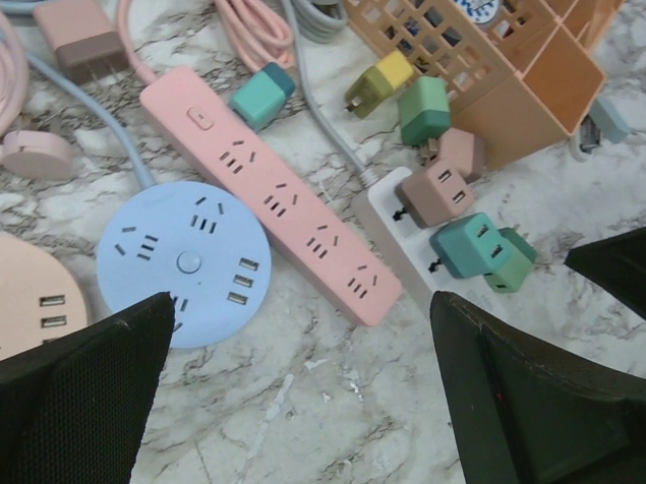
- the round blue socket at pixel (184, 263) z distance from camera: 27.9 centimeters
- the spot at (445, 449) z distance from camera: 35.5 centimeters
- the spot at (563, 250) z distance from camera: 44.3 centimeters
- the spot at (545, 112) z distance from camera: 34.2 centimeters
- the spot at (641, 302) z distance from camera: 25.7 centimeters
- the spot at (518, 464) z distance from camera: 8.6 centimeters
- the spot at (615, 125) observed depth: 43.3 centimeters
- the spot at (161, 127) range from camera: 29.8 centimeters
